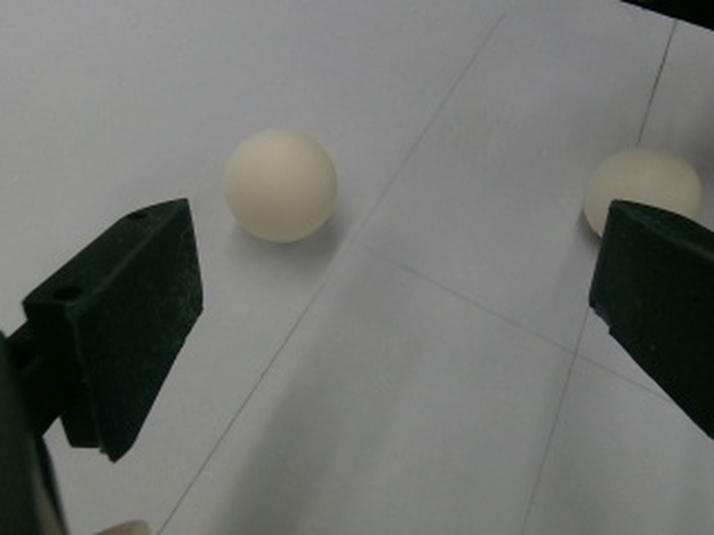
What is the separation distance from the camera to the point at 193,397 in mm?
151

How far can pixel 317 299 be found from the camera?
0.571ft

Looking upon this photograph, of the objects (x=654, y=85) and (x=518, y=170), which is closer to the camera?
(x=518, y=170)

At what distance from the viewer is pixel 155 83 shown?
0.746 feet

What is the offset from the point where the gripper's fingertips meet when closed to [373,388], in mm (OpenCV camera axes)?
(-1, 44, 51)

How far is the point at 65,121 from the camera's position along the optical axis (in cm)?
20.9

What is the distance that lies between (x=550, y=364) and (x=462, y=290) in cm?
4.0

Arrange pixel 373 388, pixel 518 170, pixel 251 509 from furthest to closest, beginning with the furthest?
pixel 518 170 > pixel 373 388 > pixel 251 509

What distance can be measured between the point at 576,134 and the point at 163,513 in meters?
0.232

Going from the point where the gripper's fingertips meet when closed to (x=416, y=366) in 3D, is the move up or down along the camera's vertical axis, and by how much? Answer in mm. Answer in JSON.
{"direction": "down", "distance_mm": 38}

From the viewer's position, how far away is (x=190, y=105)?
0.728 ft

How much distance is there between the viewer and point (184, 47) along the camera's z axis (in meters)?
0.243

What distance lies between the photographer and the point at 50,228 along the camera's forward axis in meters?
0.180

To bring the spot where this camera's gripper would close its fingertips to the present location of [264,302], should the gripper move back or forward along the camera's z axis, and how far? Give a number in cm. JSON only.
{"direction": "forward", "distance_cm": 6.4}

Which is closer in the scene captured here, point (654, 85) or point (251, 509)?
point (251, 509)

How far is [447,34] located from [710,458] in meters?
0.235

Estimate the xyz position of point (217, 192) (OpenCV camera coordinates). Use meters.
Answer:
(-0.056, -0.030, 0.196)

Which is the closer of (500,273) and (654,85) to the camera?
(500,273)

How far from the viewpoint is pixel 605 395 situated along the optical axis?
164 millimetres

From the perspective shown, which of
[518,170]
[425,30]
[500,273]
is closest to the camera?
[500,273]

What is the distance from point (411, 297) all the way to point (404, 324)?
0.011 metres

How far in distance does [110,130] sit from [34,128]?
0.031 metres

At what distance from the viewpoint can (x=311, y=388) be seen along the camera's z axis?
0.513 feet

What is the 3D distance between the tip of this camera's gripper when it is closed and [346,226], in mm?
87

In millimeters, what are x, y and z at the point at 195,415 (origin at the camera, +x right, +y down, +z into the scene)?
(-49, 45, 149)

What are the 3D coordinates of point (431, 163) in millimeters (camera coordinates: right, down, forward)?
(34, -46, 216)

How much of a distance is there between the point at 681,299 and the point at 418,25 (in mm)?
255
